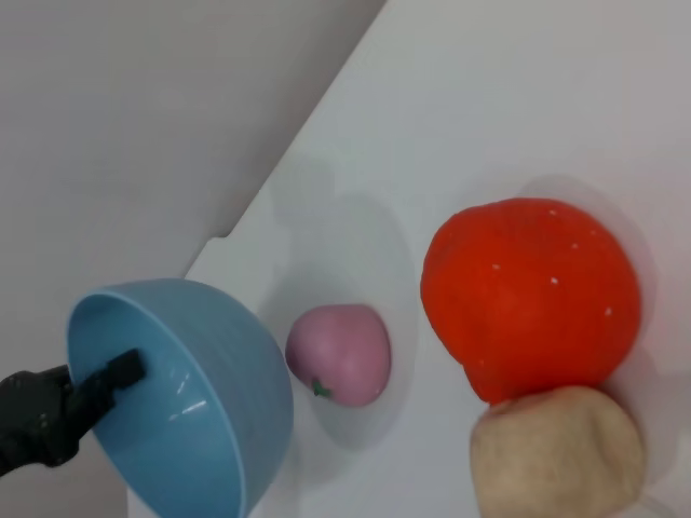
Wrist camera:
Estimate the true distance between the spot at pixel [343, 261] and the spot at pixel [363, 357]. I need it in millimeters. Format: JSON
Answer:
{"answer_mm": 88}
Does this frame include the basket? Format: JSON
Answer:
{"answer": false}
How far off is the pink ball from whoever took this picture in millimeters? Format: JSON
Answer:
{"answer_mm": 364}
